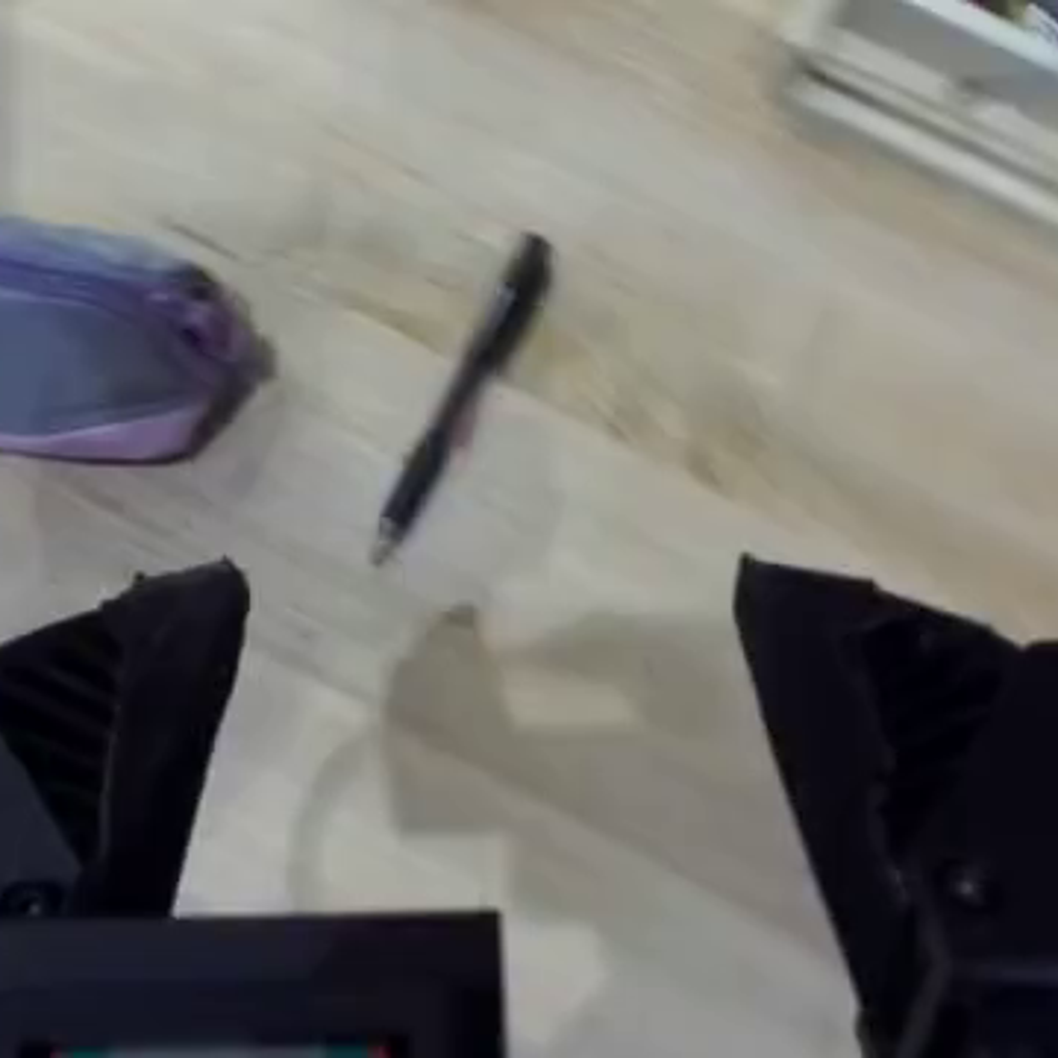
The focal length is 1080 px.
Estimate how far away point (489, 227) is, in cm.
43.6
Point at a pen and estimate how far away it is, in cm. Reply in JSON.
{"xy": [527, 274], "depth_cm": 42.3}
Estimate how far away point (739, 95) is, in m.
0.439
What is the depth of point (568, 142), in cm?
43.9
